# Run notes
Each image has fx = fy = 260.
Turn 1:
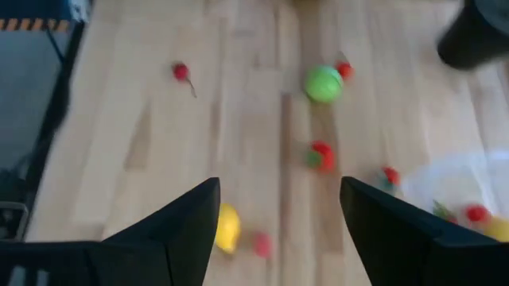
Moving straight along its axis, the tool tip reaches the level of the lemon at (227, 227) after 147 mm.
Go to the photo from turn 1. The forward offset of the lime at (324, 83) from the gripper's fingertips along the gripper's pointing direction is 274 mm.
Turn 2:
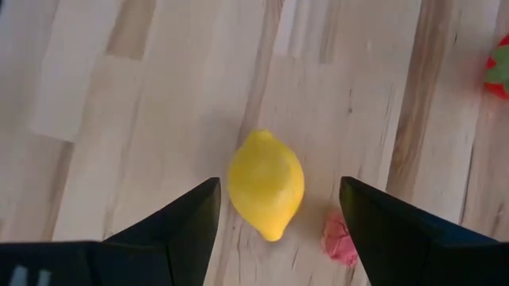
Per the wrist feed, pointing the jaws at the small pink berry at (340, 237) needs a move down.
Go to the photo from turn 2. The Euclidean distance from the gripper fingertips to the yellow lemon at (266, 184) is 23 mm.
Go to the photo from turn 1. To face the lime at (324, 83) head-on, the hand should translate 81 mm right and 8 mm up.
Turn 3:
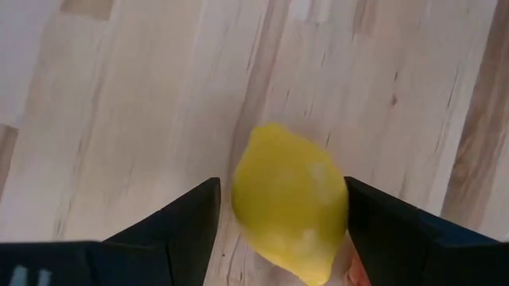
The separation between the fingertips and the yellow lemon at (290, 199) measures 19 mm.
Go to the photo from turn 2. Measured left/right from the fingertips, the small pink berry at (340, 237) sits 35 mm right.
